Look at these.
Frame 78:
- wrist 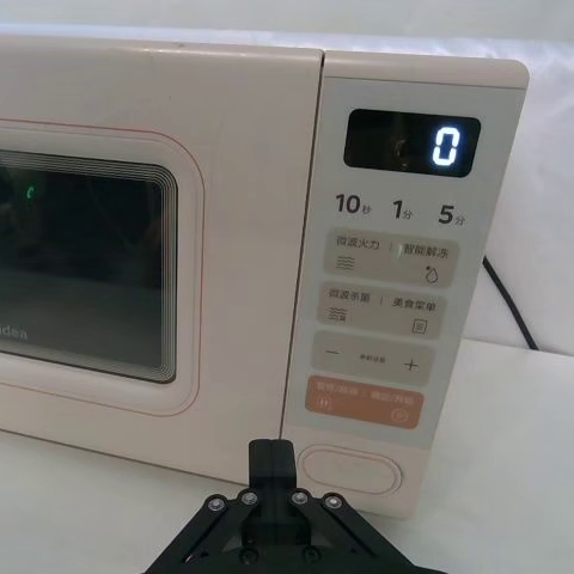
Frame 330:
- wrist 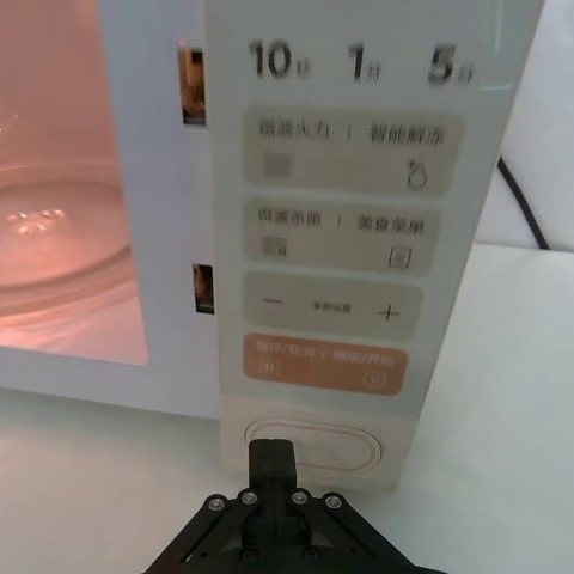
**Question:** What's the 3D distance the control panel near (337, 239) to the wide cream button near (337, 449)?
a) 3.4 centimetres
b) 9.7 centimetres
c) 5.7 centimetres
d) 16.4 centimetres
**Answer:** b) 9.7 centimetres

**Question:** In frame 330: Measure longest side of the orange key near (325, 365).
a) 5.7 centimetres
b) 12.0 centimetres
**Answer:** a) 5.7 centimetres

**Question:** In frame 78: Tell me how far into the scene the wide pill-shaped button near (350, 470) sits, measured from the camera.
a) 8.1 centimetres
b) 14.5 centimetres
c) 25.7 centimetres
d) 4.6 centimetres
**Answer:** c) 25.7 centimetres

